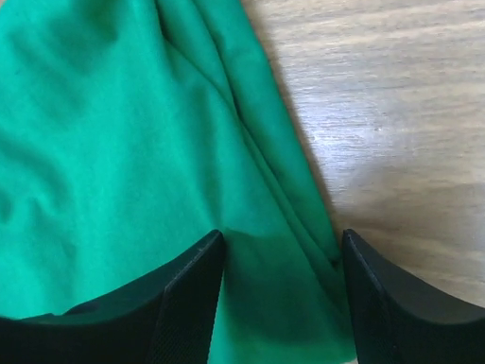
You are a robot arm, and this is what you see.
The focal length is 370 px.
### Quick one: is the green cloth near <144, 135> leftward of the tool tip? Answer yes or no.
Yes

### For this image, determine the depth of the green cloth near <144, 135>. Roughly is fine. Use a full sentence.
The green cloth near <144, 135> lies at roughly 6 inches from the camera.

